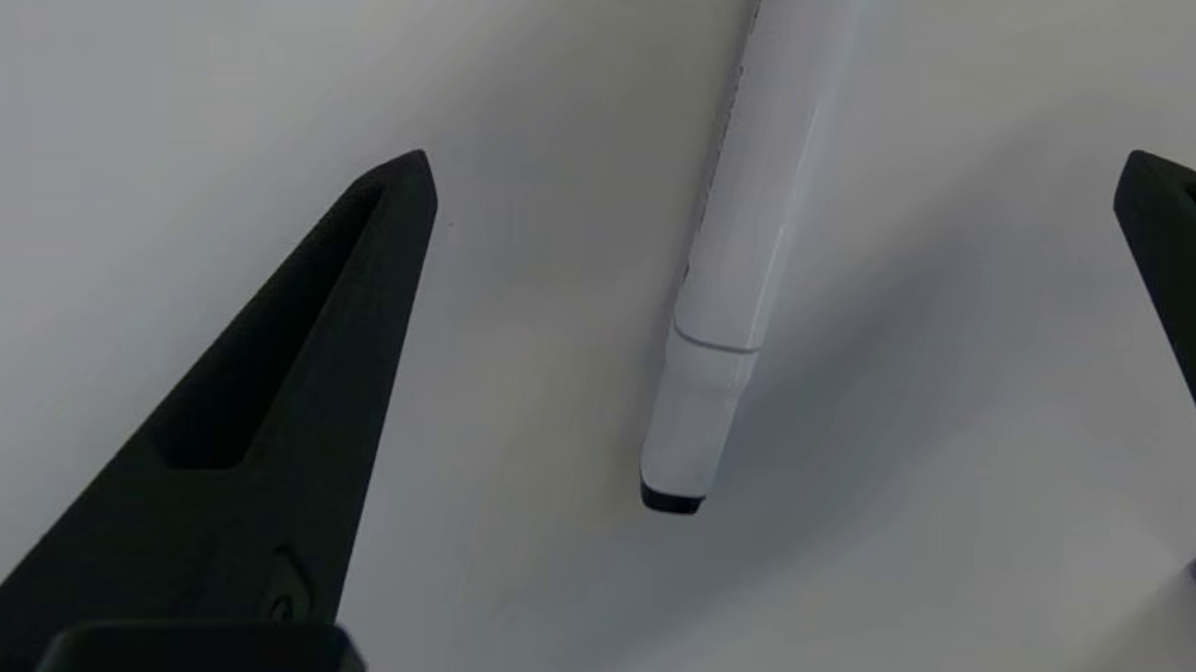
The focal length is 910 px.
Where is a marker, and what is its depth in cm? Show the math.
Position in the image: (775, 114)
Endpoints: (731, 91), (832, 118)
Apparent size = √((832 - 731)² + (118 - 91)²) = 105 px
Actual size ≈ 1.7 cm
Distance = focal length × actual size / apparent size = 910 × 1.7 / 105 = 14.7 cm
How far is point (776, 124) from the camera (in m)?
0.147
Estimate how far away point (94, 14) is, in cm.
14.6
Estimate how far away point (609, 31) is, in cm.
15.3
